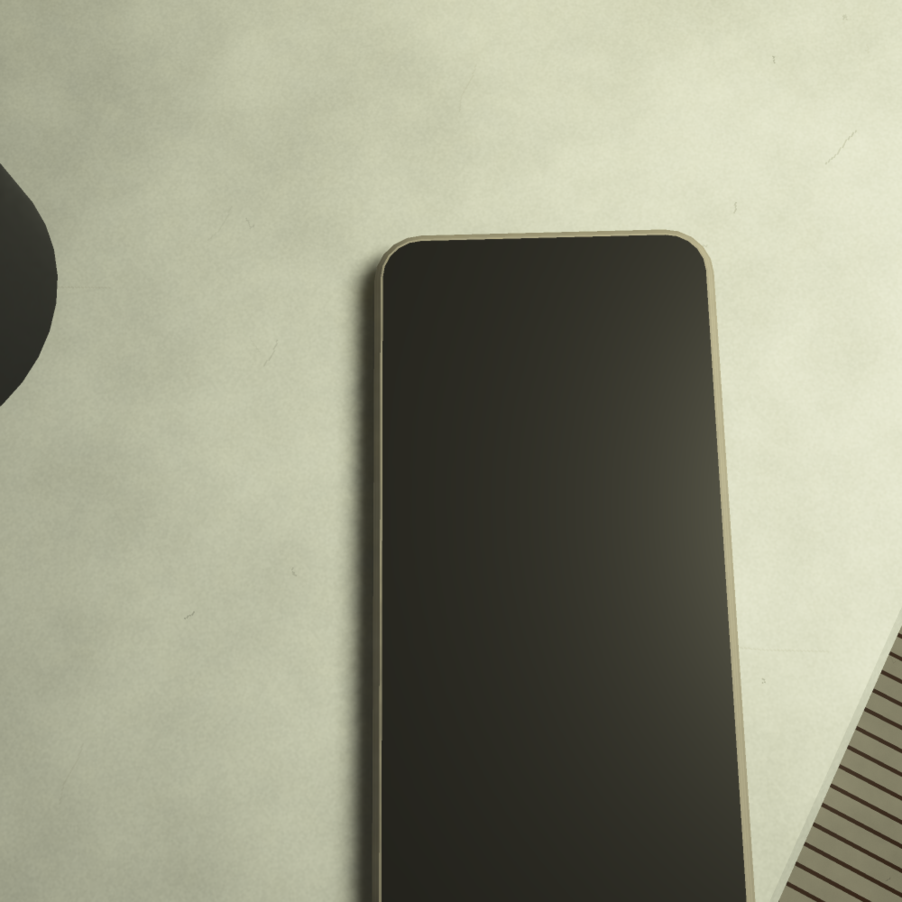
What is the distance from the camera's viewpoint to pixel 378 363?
0.272 m

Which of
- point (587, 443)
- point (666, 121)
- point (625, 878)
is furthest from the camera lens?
point (666, 121)

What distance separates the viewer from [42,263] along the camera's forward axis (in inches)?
10.97

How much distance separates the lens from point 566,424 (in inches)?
10.50

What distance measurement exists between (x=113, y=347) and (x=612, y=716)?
0.136 metres

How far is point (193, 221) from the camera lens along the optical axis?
290mm

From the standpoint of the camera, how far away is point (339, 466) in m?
0.275

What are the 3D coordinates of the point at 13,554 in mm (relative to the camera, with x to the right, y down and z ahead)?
(-94, 22, 273)

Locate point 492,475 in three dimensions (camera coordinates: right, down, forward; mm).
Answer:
(9, 5, 265)

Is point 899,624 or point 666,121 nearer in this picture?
point 899,624

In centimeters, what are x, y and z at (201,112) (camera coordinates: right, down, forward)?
(-5.9, -8.0, 29.7)

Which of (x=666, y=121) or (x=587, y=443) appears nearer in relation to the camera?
(x=587, y=443)

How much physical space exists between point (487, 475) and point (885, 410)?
0.289ft

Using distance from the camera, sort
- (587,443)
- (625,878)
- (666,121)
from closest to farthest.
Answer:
(625,878), (587,443), (666,121)

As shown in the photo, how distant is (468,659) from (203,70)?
0.502 ft

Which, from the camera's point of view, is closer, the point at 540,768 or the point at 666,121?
the point at 540,768

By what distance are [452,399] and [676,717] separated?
80mm

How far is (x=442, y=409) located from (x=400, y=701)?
0.062 m

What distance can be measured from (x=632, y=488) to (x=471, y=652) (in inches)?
1.88

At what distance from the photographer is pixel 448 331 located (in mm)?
273

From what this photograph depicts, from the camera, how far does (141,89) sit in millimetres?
299

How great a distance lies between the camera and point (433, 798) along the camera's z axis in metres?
0.249

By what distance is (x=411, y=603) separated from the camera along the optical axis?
259 mm
